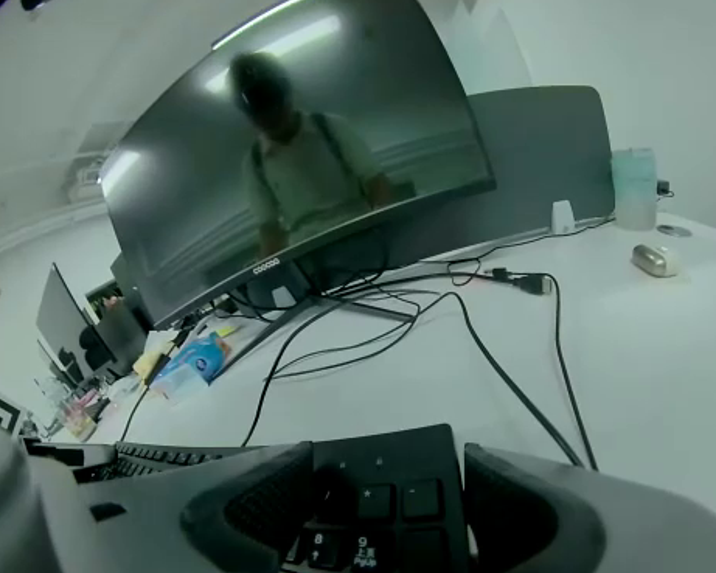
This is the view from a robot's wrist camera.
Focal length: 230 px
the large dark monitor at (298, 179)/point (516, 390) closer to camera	point (516, 390)
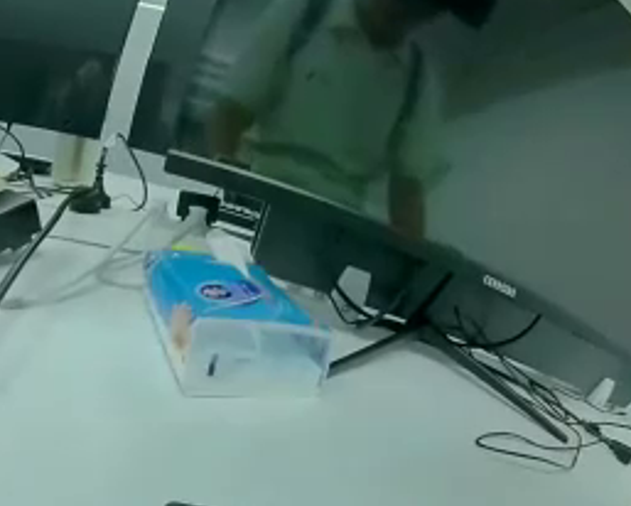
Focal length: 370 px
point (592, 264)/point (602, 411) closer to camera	point (592, 264)
